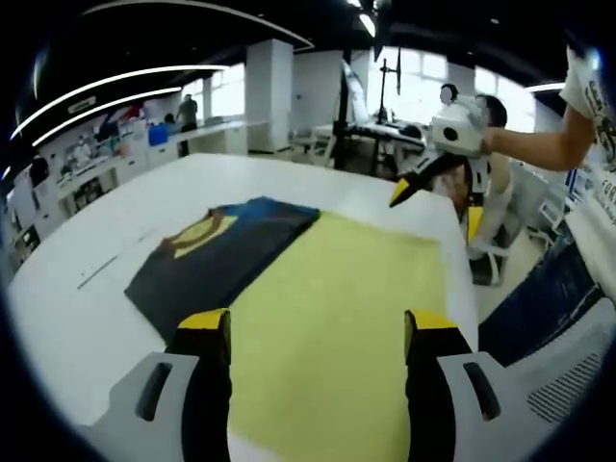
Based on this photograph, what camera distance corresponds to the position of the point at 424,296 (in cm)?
22.5

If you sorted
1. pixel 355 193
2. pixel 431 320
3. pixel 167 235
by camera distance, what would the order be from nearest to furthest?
1. pixel 431 320
2. pixel 167 235
3. pixel 355 193

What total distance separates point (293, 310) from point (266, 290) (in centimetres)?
4.4

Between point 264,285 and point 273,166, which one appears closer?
point 264,285

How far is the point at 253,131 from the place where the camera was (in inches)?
147.47

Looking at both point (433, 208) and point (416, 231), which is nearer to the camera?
point (416, 231)

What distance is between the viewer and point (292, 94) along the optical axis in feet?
13.654

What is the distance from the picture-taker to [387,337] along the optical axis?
7.15 inches

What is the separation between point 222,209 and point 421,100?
14.421ft

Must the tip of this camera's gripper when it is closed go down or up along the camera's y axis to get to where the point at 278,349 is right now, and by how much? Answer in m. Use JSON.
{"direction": "down", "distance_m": 0.067}

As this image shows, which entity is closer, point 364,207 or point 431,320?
point 431,320

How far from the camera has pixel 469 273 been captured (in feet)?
0.840

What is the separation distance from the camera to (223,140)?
2.523 meters

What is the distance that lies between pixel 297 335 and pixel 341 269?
113 millimetres

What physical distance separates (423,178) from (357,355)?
0.868 ft

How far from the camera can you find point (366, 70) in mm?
3320

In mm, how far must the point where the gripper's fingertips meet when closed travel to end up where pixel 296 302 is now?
103

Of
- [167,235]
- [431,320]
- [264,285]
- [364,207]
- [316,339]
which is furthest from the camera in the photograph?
[364,207]

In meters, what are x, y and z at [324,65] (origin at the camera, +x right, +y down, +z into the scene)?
(0.193, -3.661, 3.580)

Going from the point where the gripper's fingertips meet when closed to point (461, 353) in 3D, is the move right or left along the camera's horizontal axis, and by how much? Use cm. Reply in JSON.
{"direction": "right", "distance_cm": 6.5}

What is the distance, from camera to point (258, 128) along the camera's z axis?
3675 mm

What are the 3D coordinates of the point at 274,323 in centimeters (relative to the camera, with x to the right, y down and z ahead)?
(-4.3, 10.1, 19.4)

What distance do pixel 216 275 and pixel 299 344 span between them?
14.0cm

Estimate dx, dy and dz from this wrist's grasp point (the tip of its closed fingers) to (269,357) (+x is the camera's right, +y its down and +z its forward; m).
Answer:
(-0.041, 0.072, 0.036)

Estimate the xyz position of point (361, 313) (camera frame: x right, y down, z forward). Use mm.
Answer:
(50, 95, 209)

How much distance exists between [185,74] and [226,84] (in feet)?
4.890

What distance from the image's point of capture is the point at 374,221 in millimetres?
377
